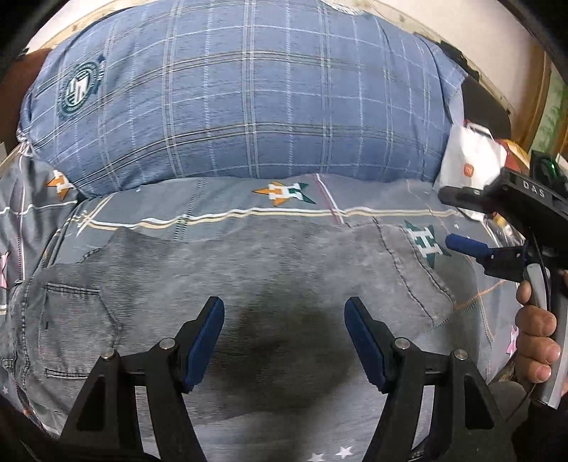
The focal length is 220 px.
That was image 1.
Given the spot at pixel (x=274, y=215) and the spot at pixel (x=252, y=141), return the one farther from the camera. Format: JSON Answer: {"value": "spot at pixel (x=252, y=141)"}
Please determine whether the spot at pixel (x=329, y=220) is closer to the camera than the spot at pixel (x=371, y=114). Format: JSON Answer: {"value": true}
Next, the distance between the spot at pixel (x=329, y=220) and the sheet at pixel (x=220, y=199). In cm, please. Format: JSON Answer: {"value_cm": 17.2}
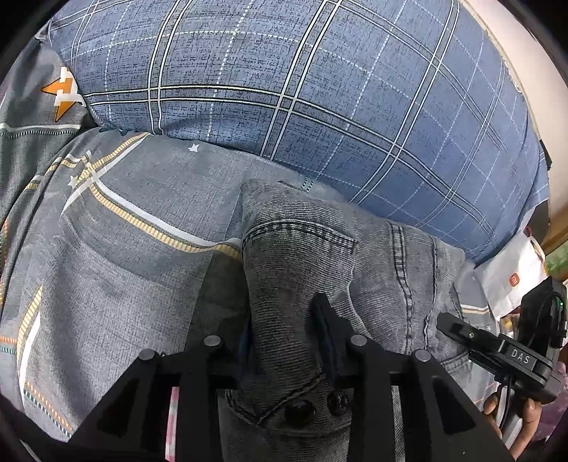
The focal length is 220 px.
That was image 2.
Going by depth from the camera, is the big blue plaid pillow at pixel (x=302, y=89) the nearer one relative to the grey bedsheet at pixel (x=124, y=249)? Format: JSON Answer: {"value": false}
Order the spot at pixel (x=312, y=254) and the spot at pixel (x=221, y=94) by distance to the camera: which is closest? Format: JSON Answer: {"value": "spot at pixel (x=312, y=254)"}
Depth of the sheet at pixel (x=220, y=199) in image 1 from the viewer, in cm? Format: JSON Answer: {"value_cm": 33.0}
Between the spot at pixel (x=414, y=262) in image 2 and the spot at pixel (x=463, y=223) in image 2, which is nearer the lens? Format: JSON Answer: {"value": "spot at pixel (x=414, y=262) in image 2"}
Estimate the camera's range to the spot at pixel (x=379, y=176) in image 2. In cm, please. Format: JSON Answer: {"value_cm": 27.1}
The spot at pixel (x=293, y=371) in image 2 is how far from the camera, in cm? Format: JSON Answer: {"value_cm": 8.4}
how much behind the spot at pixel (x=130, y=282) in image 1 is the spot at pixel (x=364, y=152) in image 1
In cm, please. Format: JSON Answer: {"value_cm": 24.0}
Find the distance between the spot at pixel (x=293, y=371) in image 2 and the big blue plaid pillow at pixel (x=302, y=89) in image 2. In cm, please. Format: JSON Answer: {"value_cm": 24.2}
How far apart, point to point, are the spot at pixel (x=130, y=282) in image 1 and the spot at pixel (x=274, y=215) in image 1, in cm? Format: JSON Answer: {"value_cm": 21.0}
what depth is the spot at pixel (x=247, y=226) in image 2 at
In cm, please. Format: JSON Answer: {"value_cm": 12.3}
